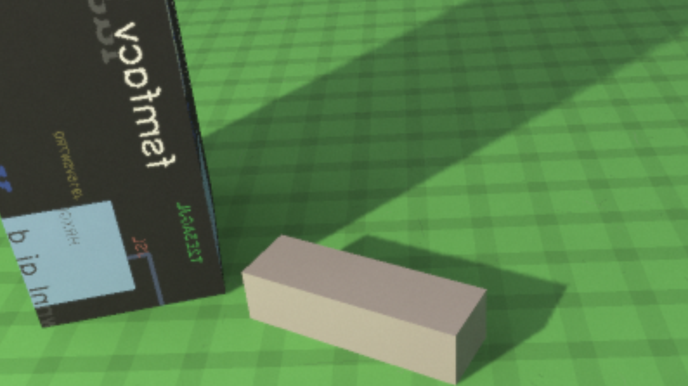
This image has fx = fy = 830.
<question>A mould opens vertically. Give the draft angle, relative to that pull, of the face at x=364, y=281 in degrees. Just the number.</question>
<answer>90</answer>
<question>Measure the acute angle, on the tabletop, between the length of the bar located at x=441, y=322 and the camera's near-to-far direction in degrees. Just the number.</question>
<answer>57</answer>
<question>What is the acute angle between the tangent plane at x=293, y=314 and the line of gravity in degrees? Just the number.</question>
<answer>0</answer>
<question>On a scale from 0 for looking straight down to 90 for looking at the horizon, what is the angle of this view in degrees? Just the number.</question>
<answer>59</answer>
